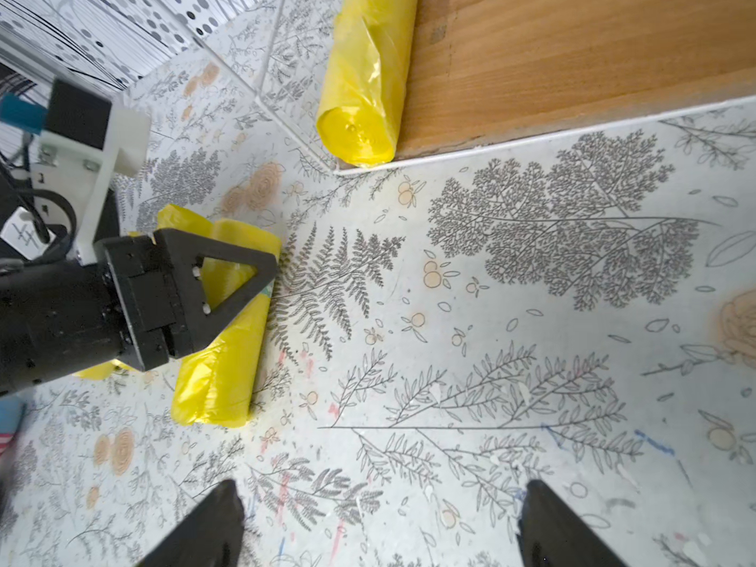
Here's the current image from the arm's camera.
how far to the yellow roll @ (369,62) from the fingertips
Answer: approx. 8.1 in
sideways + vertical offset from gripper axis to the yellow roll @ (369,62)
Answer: 0.3 in left, 4.2 in up
